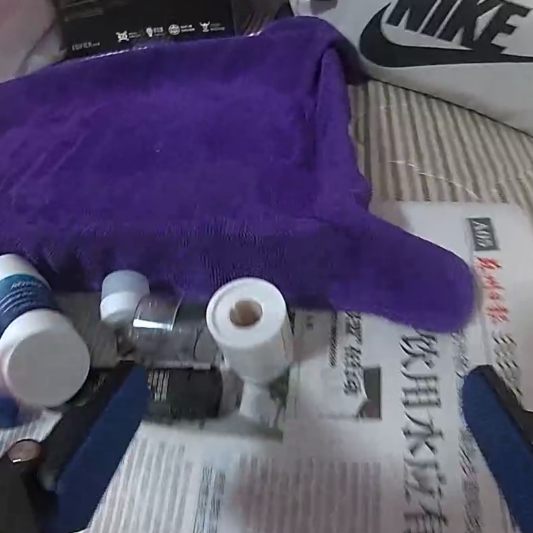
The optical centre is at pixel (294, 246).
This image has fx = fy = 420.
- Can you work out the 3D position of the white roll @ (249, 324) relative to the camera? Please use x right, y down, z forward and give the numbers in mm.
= (-20, 27, 151)
